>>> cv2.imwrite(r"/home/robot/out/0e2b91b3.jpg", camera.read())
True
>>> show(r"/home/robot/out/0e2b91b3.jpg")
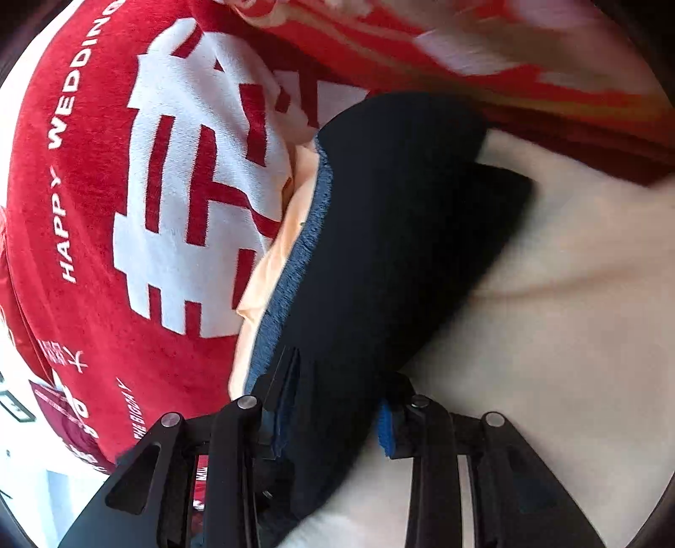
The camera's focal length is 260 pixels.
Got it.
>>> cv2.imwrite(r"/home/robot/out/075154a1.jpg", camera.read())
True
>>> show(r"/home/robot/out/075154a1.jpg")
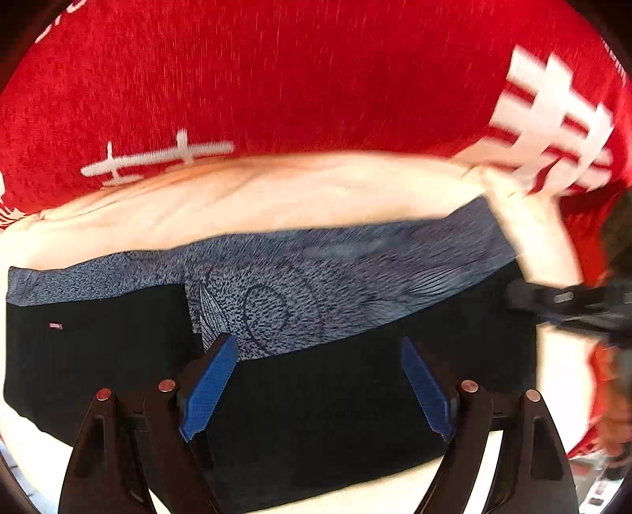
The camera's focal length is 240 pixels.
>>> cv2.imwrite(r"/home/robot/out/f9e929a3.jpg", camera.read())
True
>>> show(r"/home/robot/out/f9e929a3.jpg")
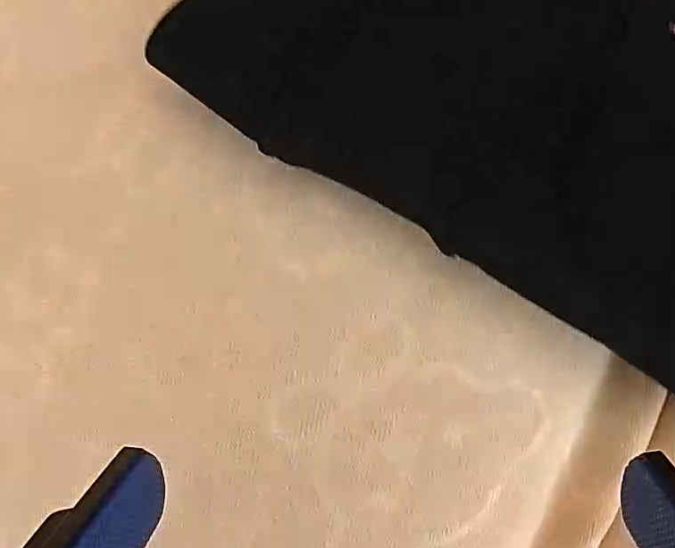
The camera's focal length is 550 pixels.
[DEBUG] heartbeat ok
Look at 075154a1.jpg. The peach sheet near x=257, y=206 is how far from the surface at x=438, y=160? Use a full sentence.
The Euclidean distance from the surface at x=438, y=160 to the peach sheet near x=257, y=206 measures 20.3 cm.

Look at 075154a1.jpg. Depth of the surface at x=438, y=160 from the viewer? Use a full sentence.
The surface at x=438, y=160 has a depth from the camera of 23.0 cm.

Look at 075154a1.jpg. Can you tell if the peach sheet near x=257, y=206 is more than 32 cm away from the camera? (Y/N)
N

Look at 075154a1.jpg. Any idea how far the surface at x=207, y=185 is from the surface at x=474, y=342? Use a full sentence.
The segment joining the surface at x=207, y=185 and the surface at x=474, y=342 has a length of 28.4 cm.

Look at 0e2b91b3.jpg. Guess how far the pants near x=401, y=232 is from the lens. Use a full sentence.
The camera sees the pants near x=401, y=232 at a depth of 9.8 cm.

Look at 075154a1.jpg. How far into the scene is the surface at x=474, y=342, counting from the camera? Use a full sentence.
The picture puts the surface at x=474, y=342 at a depth of 17.4 cm.

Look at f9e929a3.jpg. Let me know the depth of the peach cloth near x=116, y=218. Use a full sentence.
The distance between the camera and the peach cloth near x=116, y=218 comes out to 17.1 cm.

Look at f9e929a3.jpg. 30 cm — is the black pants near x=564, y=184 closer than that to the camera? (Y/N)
Y

